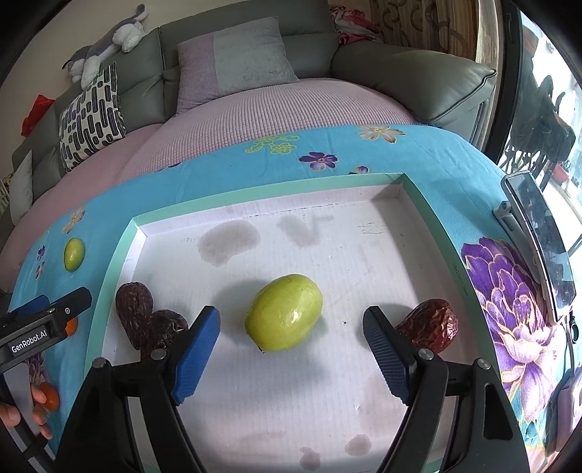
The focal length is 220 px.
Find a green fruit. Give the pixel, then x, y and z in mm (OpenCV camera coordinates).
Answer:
(284, 314), at (-2, 33, 113)

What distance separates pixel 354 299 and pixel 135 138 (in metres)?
0.856

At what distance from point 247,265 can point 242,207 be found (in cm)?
5.9

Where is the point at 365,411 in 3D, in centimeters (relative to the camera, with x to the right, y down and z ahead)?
(4.5, 9.6, 10.2)

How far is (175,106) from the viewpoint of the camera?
2.209 ft

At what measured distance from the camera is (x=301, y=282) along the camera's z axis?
4.91 inches

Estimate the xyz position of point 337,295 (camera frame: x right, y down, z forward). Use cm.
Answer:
(3.3, 3.2, 15.1)

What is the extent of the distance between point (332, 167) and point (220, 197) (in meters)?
0.133

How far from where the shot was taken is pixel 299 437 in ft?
0.321

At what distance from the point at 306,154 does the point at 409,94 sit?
0.350m

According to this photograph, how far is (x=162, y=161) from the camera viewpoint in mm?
356

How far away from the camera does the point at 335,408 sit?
106 mm

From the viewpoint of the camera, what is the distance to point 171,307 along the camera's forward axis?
0.159 metres

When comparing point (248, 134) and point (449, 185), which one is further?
point (248, 134)

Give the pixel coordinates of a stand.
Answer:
(525,244)

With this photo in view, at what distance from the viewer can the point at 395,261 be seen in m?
0.160

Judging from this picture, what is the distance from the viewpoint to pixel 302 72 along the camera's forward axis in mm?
644

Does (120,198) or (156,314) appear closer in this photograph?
(156,314)

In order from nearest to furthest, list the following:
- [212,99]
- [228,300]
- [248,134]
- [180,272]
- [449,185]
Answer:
[228,300] → [180,272] → [449,185] → [248,134] → [212,99]
